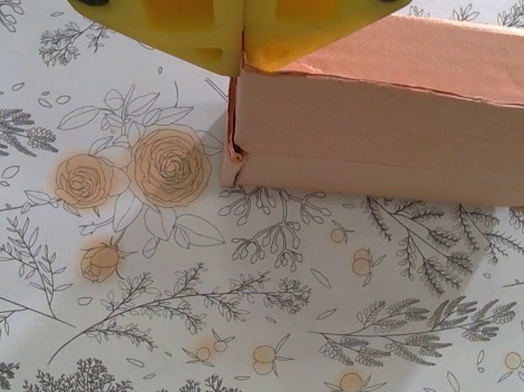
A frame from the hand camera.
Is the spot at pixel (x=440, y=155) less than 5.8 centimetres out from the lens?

Nope.

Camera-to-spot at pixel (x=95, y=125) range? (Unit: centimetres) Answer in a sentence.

Judging by eye, the spot at pixel (x=95, y=125) is 20.7 centimetres from the camera.

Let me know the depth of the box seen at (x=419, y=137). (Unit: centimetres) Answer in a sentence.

In camera coordinates, the box seen at (x=419, y=137) has a depth of 12.5 centimetres.

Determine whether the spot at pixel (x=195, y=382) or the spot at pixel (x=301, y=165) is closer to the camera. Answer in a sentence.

Of the spot at pixel (x=195, y=382) and the spot at pixel (x=301, y=165), the lower depth value goes to the spot at pixel (x=301, y=165).

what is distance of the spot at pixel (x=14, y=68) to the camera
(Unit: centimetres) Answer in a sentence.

In this image, the depth of the spot at pixel (x=14, y=68) is roughly 20.3 centimetres.

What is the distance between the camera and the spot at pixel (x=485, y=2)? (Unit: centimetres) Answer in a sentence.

Relative to the camera, the spot at pixel (x=485, y=2) sits at a depth of 23.2 centimetres.

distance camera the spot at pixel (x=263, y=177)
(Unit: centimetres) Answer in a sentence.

Along the camera's viewing axis, the spot at pixel (x=263, y=177) is 18.9 centimetres out.

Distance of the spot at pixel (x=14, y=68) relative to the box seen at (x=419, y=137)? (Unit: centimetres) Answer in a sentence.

The actual distance between the box seen at (x=419, y=137) and the spot at pixel (x=14, y=68) is close to 18.5 centimetres.

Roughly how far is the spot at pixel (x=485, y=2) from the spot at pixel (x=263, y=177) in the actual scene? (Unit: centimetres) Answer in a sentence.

The distance separating the spot at pixel (x=485, y=2) and the spot at pixel (x=263, y=177) is roughly 15.4 centimetres.

